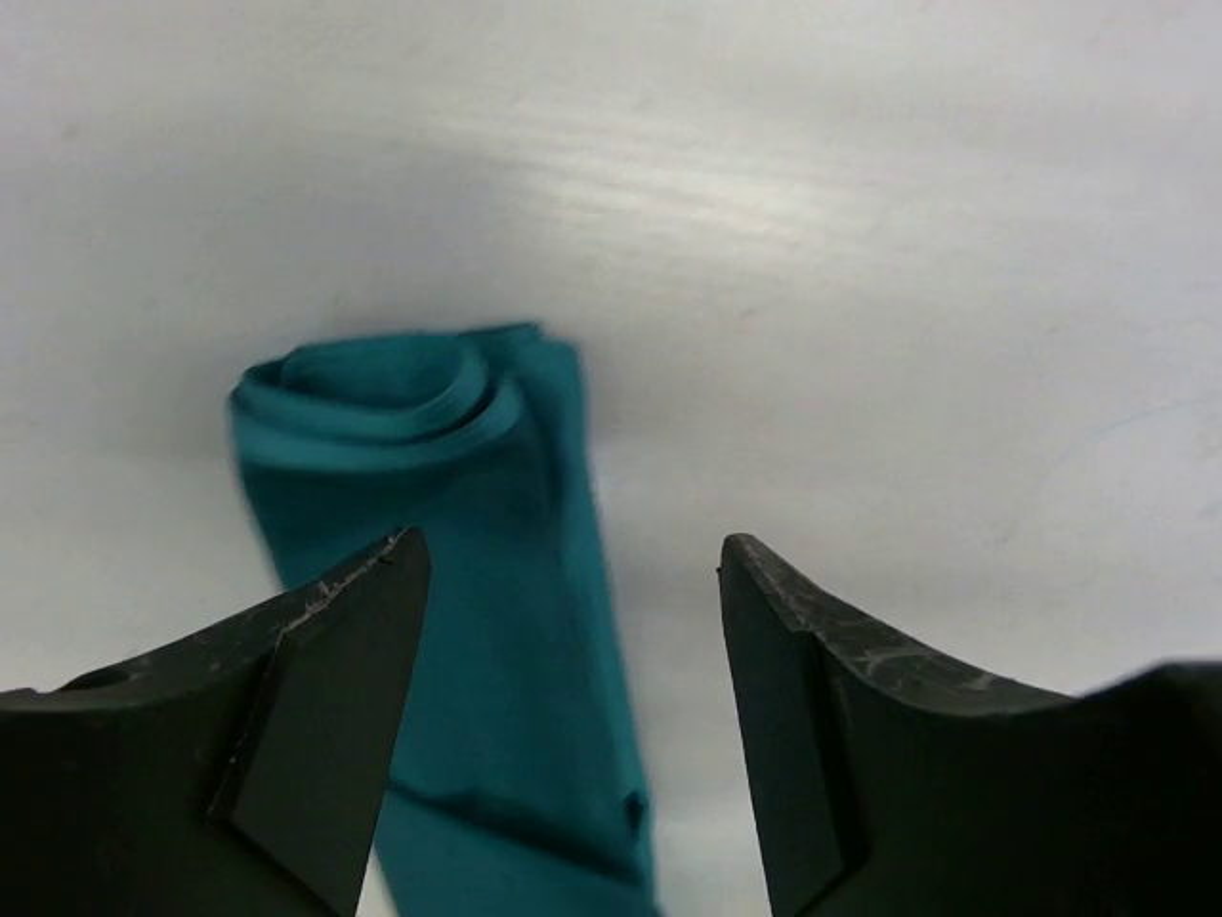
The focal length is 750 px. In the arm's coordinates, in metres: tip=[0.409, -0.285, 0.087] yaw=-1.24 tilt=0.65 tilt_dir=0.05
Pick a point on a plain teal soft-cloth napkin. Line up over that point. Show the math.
Plain teal soft-cloth napkin: at (447, 434)
Where the gripper would land: (538, 478)
Offset right in the image ~ -0.023 m
Offset up in the image ~ 0.013 m
Image right, in the arm's axes = (cos(yaw), sin(yaw)) = (cos(-1.24), sin(-1.24)) = (0.325, -0.946)
Image up, in the arm's axes = (-sin(yaw), cos(yaw)) = (0.946, 0.325)
Move = offset right * image right + offset up * image up = -0.023 * (0.325, -0.946) + 0.013 * (0.946, 0.325) = (0.005, 0.026) m
Target = tip + move = (0.409, -0.285) + (0.005, 0.026) = (0.414, -0.259) m
Distance to move = sqrt(0.005**2 + 0.026**2) = 0.026 m
Already lined up (within 0.02 m)? 0.026 >= 0.02, so no
